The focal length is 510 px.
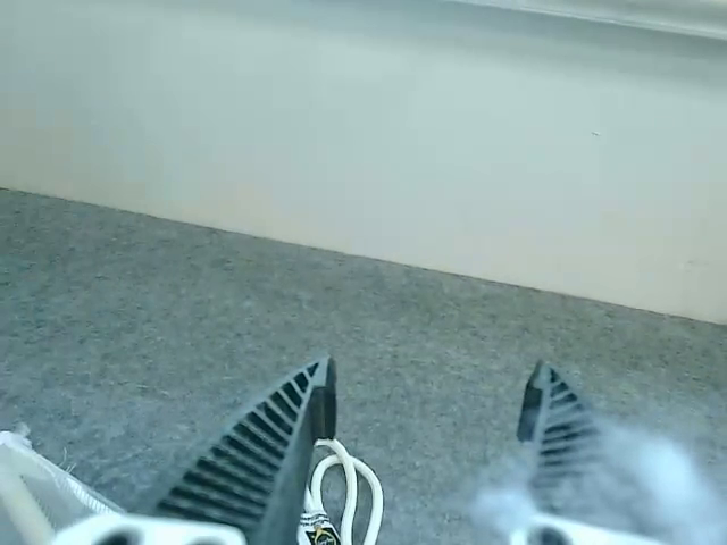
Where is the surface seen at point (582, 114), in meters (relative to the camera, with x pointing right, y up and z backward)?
(0.179, 0.139, -0.450)

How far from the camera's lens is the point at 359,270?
507 millimetres

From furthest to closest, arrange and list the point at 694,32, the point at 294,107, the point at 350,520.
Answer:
the point at 294,107 → the point at 694,32 → the point at 350,520

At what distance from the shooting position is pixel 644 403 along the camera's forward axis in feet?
1.292

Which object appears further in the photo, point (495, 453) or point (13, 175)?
point (13, 175)

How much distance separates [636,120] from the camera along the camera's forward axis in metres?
0.446

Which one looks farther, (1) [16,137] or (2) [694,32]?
(1) [16,137]

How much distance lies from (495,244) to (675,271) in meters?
0.175

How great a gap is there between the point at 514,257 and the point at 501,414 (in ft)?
0.682

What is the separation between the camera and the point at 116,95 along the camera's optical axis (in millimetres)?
496

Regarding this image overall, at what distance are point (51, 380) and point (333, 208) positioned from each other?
0.946ft

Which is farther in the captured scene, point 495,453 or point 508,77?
point 508,77

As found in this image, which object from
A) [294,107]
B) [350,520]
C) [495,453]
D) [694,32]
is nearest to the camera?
[350,520]

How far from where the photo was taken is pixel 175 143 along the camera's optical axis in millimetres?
515

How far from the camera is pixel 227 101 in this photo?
0.487 meters

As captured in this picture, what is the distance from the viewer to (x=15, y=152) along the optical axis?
544mm

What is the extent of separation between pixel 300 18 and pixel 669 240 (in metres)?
0.396

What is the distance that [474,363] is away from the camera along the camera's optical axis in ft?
1.331

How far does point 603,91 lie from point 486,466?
12.77 inches

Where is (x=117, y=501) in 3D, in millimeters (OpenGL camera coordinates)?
(-140, -123, -276)

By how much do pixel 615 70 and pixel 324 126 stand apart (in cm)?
25.7

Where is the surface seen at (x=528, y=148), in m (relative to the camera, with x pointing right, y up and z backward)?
(0.139, 0.115, -0.471)

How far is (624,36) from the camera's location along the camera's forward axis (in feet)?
1.362
